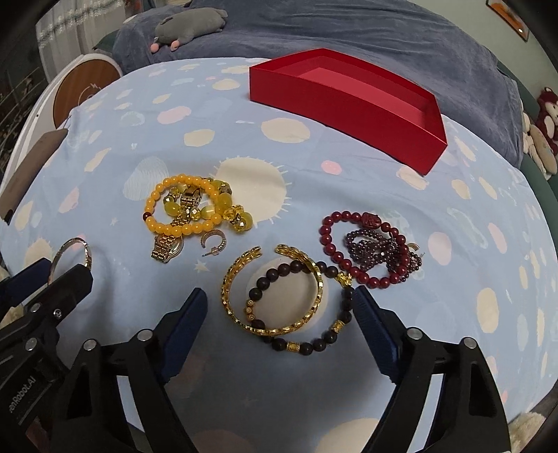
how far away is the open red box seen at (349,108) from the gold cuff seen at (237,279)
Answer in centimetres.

19.8cm.

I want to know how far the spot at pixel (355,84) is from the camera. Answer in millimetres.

310mm.

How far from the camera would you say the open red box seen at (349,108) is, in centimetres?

19.1cm.

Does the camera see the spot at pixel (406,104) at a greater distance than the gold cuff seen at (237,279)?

Yes.

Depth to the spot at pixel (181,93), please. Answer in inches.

10.2in.

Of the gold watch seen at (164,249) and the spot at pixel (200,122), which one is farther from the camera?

The spot at pixel (200,122).

